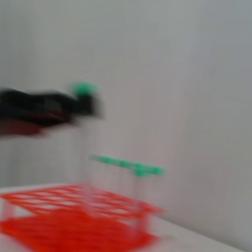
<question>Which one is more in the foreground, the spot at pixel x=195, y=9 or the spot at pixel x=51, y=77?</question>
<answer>The spot at pixel x=195, y=9.</answer>
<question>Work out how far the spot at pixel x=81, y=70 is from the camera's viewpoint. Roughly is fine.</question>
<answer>About 31 in.</answer>
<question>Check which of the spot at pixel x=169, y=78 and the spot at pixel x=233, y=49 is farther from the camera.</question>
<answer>The spot at pixel x=169, y=78.</answer>
